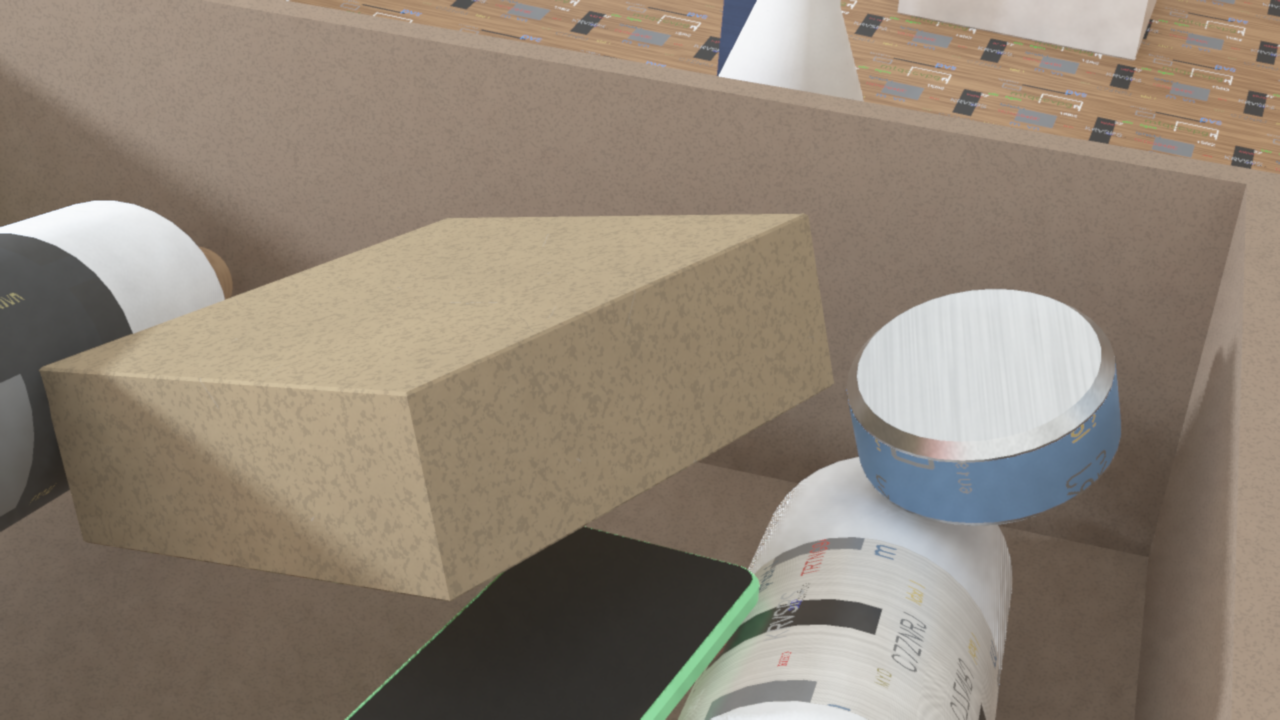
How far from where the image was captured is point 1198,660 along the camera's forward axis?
0.560 metres

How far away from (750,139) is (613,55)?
7.653 feet

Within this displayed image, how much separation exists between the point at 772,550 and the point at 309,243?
0.274 meters

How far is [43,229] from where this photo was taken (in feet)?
2.169

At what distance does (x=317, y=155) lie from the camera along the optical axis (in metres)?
0.793

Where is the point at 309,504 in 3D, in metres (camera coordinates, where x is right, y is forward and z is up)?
(-0.086, 0.524, -0.038)

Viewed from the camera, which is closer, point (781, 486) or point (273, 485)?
point (273, 485)

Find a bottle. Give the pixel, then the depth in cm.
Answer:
[864,614], 56.3 cm

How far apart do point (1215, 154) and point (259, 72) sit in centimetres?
233.5

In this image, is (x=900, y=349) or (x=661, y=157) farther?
(x=661, y=157)

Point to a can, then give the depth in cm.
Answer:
(985,407), 62.1 cm

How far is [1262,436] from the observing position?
571 mm

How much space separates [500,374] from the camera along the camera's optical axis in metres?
0.511

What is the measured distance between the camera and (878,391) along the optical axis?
638 mm

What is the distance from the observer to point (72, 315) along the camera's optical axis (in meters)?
0.617

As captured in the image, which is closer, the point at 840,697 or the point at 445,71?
the point at 840,697

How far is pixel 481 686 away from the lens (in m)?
0.530

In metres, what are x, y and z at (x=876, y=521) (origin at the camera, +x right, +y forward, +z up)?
(0.074, 0.630, -0.051)

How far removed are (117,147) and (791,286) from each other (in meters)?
0.339
